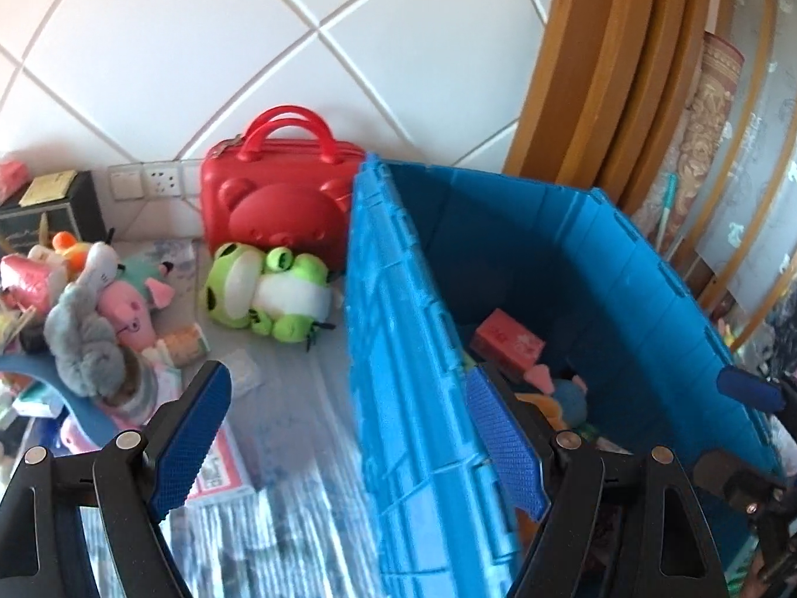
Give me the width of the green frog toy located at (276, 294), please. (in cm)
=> About 13.7 cm, judging by the image.
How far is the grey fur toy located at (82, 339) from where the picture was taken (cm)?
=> It's about 34.6 cm away.
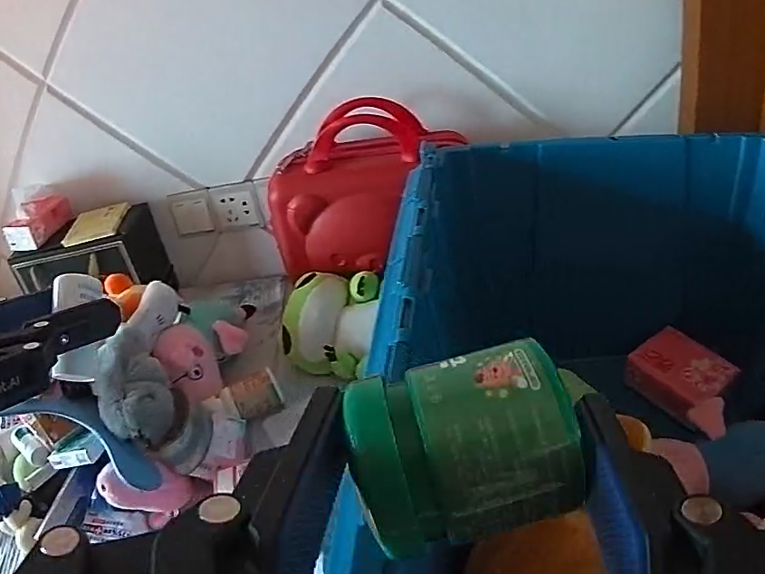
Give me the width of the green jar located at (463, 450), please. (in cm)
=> About 4.4 cm, judging by the image.
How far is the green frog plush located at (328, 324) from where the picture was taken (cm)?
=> It's about 71.2 cm away.
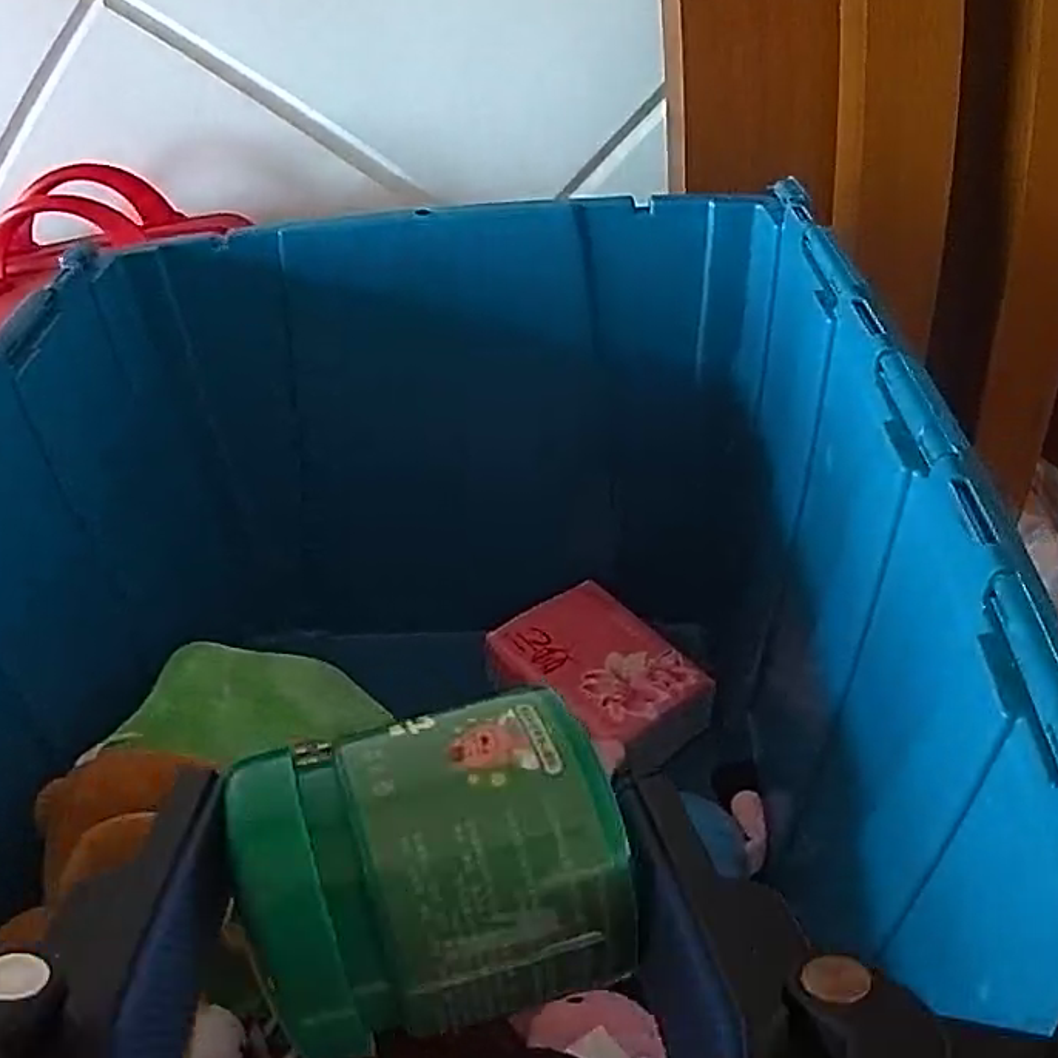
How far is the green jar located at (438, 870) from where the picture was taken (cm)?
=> It's about 10.0 cm away.
